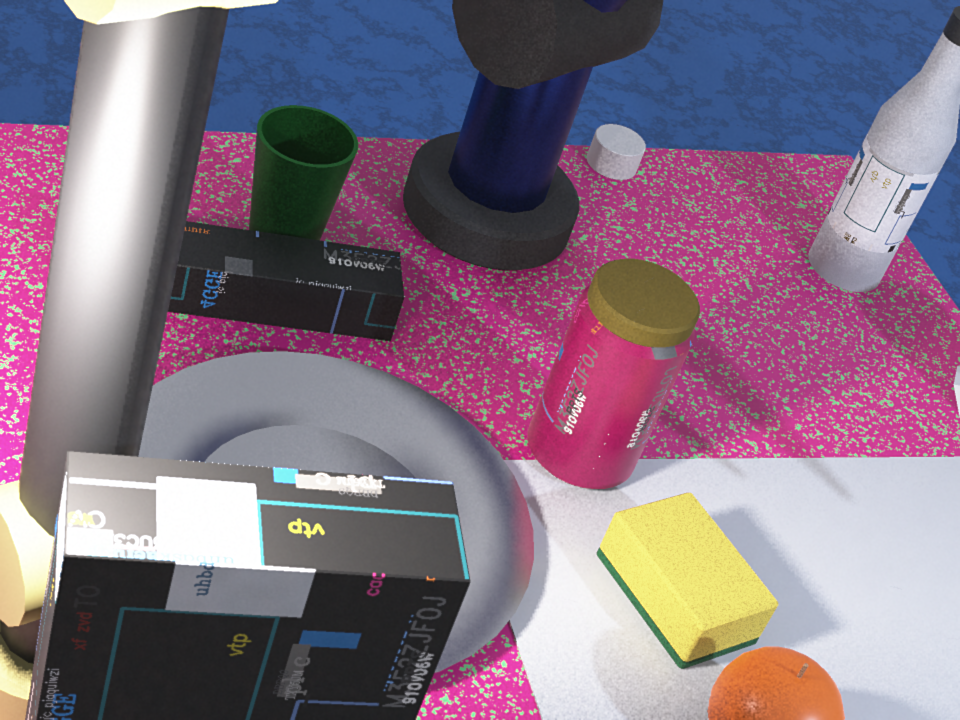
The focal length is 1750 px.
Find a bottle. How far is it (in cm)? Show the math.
Pixel: (892, 172)
Edge pixels: (869, 132), (941, 167)
Apparent size = sqrt((941 - 869)^2 + (167 - 132)^2) = 80 px
Real size: about 5.8 cm
Distance from the camera = focal length * real size / apparent size = 1750 * 5.8 / 80 = 126.9 cm
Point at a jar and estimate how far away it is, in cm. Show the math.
Pixel: (613, 373)
Edge pixels: (570, 484), (658, 265)
Apparent size = sqrt((658 - 570)^2 + (484 - 265)^2) = 236 px
Real size: about 14.9 cm
Distance from the camera = focal length * real size / apparent size = 1750 * 14.9 / 236 = 110.5 cm
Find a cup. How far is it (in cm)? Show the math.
Pixel: (293, 183)
Edge pixels: (293, 236), (311, 107)
Apparent size = sqrt((311 - 293)^2 + (236 - 107)^2) = 130 px
Real size: about 8.8 cm
Distance from the camera = focal length * real size / apparent size = 1750 * 8.8 / 130 = 118.5 cm
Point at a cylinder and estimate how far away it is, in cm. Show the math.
Pixel: (616, 151)
Edge pixels: (592, 142), (640, 161)
Apparent size = sqrt((640 - 592)^2 + (161 - 142)^2) = 52 px
Real size: about 4.1 cm
Distance from the camera = focal length * real size / apparent size = 1750 * 4.1 / 52 = 138.0 cm
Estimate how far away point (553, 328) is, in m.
1.221
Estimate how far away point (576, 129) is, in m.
2.703
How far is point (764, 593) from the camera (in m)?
1.025
